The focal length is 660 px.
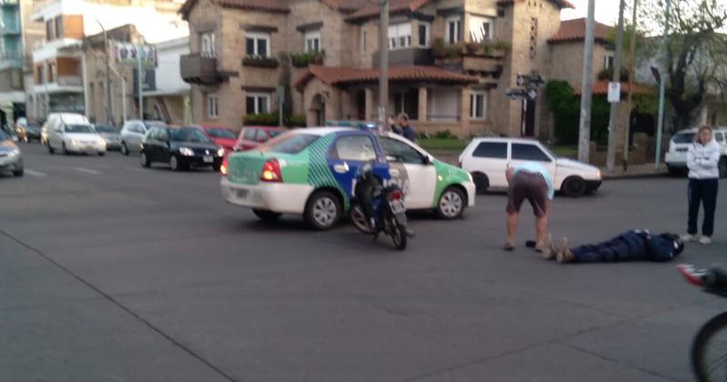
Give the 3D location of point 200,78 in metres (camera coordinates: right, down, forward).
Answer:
(-9.27, -6.38, 37.66)

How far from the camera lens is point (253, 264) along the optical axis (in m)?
8.37

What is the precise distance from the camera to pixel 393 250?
9547mm

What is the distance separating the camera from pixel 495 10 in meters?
31.7

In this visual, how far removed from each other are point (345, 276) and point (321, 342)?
238cm

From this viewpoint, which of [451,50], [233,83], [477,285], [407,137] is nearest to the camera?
[477,285]

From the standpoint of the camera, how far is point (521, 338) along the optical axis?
5.71 metres

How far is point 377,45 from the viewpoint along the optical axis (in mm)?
34344

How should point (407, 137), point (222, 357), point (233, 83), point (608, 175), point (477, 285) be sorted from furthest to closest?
1. point (233, 83)
2. point (608, 175)
3. point (407, 137)
4. point (477, 285)
5. point (222, 357)

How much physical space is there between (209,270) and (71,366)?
3114mm

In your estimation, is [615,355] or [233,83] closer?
[615,355]

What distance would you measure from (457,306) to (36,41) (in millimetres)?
79188

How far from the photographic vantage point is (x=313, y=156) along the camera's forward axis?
10.7 meters

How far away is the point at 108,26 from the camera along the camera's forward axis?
5816 cm

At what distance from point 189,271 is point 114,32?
49829mm

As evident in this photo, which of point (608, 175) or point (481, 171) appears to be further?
point (608, 175)

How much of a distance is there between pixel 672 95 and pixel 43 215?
24.3m

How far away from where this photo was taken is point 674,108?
92.7ft

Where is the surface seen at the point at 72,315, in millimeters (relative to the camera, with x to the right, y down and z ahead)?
(-2680, 1141, 6098)

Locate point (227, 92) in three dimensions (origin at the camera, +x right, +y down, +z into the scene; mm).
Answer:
(-7676, -5571, 37438)

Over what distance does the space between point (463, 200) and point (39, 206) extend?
844cm

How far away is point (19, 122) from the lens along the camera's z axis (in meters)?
52.6

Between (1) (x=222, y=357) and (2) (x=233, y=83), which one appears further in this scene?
(2) (x=233, y=83)
